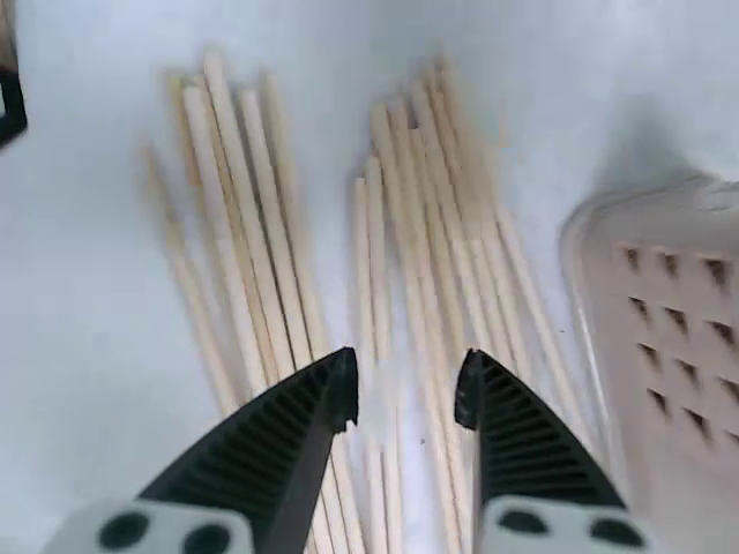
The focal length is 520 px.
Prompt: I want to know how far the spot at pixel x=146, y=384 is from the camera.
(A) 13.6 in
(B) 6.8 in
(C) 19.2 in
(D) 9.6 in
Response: (B) 6.8 in

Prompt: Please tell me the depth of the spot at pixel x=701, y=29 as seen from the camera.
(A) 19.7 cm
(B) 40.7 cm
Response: (A) 19.7 cm

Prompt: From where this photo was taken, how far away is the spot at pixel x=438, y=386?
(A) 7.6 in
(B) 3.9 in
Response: (A) 7.6 in

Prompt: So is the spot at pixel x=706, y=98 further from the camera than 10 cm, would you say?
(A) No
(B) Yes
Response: (B) Yes

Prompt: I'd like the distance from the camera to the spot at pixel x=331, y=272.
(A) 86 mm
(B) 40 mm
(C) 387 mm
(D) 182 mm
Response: (D) 182 mm

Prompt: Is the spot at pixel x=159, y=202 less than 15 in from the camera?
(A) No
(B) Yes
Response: (B) Yes

